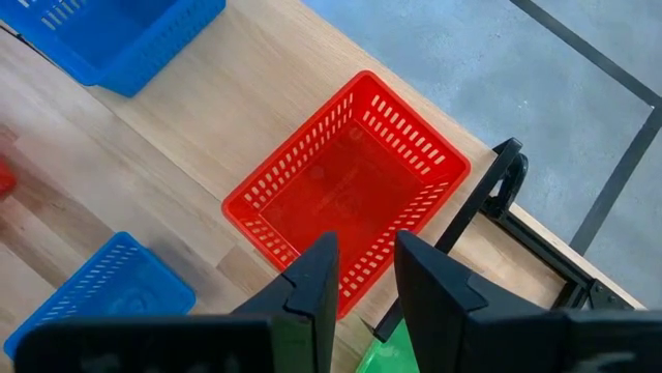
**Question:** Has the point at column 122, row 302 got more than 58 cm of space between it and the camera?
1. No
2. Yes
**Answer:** 1

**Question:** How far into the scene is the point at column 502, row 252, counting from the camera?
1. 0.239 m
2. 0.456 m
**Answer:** 2

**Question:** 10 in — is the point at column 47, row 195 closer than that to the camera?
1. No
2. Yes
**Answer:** 1

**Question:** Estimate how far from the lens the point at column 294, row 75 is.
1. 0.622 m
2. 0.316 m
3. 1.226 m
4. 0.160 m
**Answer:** 2

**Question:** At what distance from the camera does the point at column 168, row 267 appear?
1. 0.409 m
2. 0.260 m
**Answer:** 1

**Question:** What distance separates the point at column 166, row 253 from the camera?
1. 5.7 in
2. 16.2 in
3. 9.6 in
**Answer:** 2

